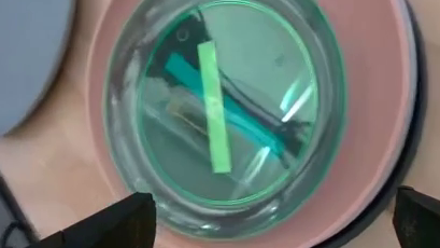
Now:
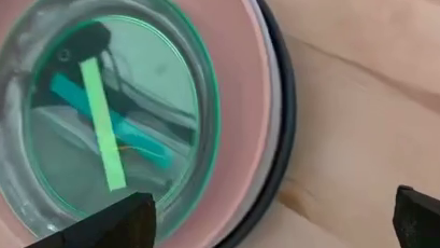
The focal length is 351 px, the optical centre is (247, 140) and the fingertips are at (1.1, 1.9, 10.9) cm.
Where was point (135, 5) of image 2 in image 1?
out of view
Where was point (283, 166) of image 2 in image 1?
[403, 175]
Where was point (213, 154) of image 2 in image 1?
[332, 154]
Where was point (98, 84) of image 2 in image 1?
[213, 68]
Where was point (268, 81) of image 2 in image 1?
[405, 88]
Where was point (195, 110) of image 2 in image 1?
[313, 105]
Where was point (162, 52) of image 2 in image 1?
[286, 43]
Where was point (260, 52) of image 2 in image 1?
[403, 59]
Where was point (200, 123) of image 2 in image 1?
[318, 121]
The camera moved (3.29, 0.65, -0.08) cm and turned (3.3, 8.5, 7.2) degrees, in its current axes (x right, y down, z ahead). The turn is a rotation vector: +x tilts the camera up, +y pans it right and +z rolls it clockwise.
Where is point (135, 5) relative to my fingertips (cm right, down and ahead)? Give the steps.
Same point in image 1: out of view, so can't triangulate
Estimated depth ~ 19.0 cm
Right of the camera = (x - centre x) * depth / focal length = (135 - 247) * 19.0 / 351 = -6.1 cm
Down from the camera = (y - centre y) * depth / focal length = (5 - 140) * 19.0 / 351 = -7.3 cm
From the fingertips = (right, down, depth) - fingertips = (-6.1, -7.3, 19.0) - (1.1, 1.9, 10.9) = (-7.2, -9.2, 8.1) cm
Between the fingers? no
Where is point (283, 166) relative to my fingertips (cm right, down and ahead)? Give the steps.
Same point in image 1: (403, 175)
Lens distortion: small
With the camera's turn undone = (403, 175) rotated by (-3.3, -8.5, -7.2) degrees = (349, 177)
Disparity in x = 349 - 283 = 66 px
Pixels from centre = 349 - 247 = 102 px
Depth = (focal length * move right - pixels from centre * move ahead) / disparity = (351 * 3.29 - 102 * (-0.08)) / 66 = (1154.79 - (-8.16)) / 66 = 1162.95 / 66 = 17.6 cm
Right of the camera = (x - centre x) * depth / focal length = (283 - 247) * 17.6 / 351 = 1.8 cm
Down from the camera = (y - centre y) * depth / focal length = (166 - 140) * 17.6 / 351 = 1.3 cm
From the fingertips = (right, down, depth) - fingertips = (1.8, 1.3, 17.6) - (1.1, 1.9, 10.9) = (0.7, -0.6, 6.7) cm
Between the fingers? no
